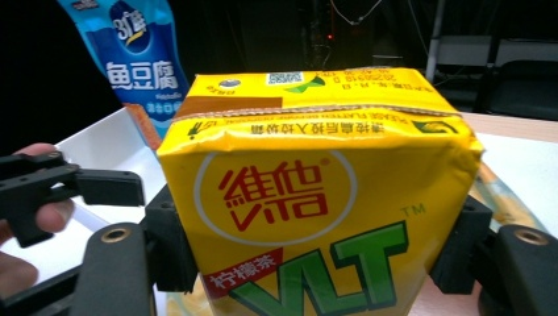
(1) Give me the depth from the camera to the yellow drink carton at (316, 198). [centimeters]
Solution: 5.7
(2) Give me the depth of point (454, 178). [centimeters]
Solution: 5.6
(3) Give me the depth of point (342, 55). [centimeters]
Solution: 201.4
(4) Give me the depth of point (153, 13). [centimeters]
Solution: 33.7
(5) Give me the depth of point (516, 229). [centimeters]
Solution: 6.4
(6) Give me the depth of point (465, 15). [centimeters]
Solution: 168.5
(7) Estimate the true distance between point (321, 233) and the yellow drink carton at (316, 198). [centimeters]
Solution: 1.1
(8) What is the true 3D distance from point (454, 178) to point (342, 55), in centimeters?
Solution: 212.8
